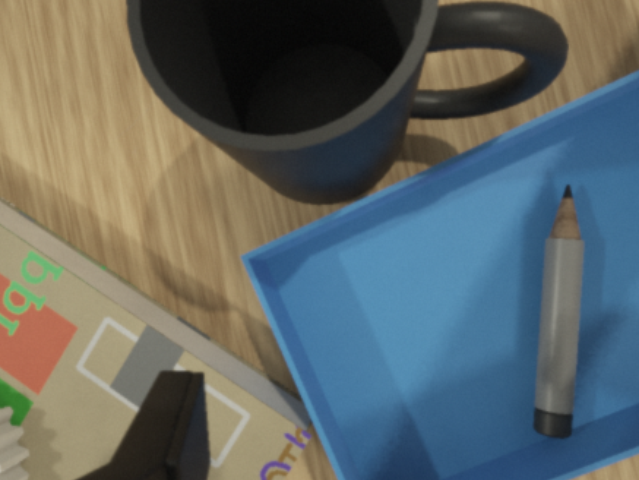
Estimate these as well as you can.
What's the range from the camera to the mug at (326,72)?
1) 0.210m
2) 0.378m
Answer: 1
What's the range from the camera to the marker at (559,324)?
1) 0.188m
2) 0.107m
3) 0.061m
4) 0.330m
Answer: 1
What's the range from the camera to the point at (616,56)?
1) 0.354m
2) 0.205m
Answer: 2
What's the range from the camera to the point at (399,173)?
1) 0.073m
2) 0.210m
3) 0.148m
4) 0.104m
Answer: 2
